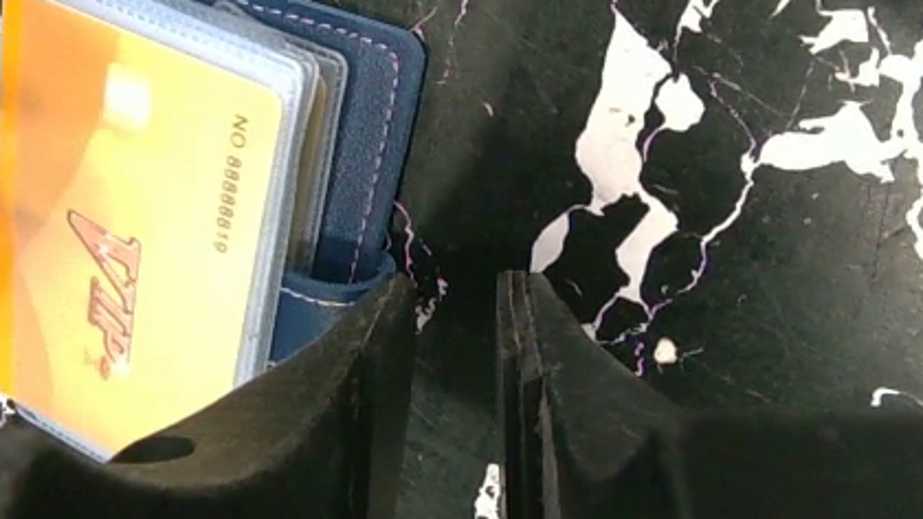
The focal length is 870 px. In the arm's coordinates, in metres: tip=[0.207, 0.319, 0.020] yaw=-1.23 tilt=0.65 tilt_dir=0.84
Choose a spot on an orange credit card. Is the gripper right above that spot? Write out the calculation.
Orange credit card: pixel (135, 148)
Where the gripper would land: (465, 275)
Offset right in the picture ≈ -0.050 m
Offset up in the picture ≈ 0.024 m
Picture right, in the arm's axes = (cos(yaw), sin(yaw)) = (cos(-1.23), sin(-1.23)) = (0.334, -0.942)
Picture up, in the arm's axes = (-sin(yaw), cos(yaw)) = (0.942, 0.334)
Move = offset right × picture right + offset up × picture up = -0.050 × (0.334, -0.942) + 0.024 × (0.942, 0.334) = (0.006, 0.055) m
Goal = tip + move = (0.207, 0.319) + (0.006, 0.055) = (0.213, 0.374) m
Length of the move = √(0.006² + 0.055²) = 0.055 m
Lined up (within 0.02 m)? 0.055 ≥ 0.02, so no
